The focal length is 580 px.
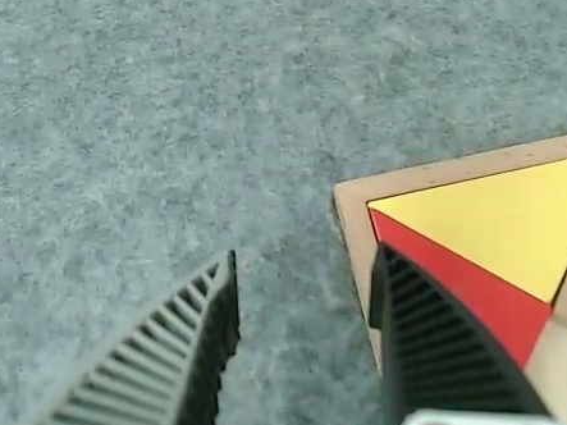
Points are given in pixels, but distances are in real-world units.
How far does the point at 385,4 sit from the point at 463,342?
168mm

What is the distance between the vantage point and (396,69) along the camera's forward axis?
216 mm

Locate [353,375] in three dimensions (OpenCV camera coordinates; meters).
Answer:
(0.022, 0.050, 0.179)

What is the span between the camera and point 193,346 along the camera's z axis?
9.8 cm

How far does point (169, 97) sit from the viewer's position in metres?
0.223

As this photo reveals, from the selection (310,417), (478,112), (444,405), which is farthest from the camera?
(478,112)

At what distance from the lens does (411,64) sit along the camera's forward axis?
21.6 cm

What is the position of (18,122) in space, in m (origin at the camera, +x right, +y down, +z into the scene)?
(-0.103, -0.035, 0.227)

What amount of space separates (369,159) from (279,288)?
0.056 m

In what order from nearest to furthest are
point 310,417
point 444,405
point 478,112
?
point 444,405, point 310,417, point 478,112

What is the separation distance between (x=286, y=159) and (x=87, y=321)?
8.6 centimetres

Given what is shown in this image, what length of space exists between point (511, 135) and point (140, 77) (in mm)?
142

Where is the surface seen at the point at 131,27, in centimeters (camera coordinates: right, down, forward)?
(-6.3, -7.7, 23.8)

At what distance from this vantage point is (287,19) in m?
0.230

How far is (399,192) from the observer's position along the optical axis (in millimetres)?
191

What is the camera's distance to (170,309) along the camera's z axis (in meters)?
0.107

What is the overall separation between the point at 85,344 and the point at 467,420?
0.476ft

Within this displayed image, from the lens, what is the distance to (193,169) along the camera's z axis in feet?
0.691

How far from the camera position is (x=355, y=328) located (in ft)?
0.602

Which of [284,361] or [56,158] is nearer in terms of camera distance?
[284,361]

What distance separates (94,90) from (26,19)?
0.051m

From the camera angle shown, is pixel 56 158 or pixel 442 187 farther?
pixel 56 158

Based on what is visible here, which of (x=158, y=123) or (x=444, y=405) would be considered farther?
(x=158, y=123)
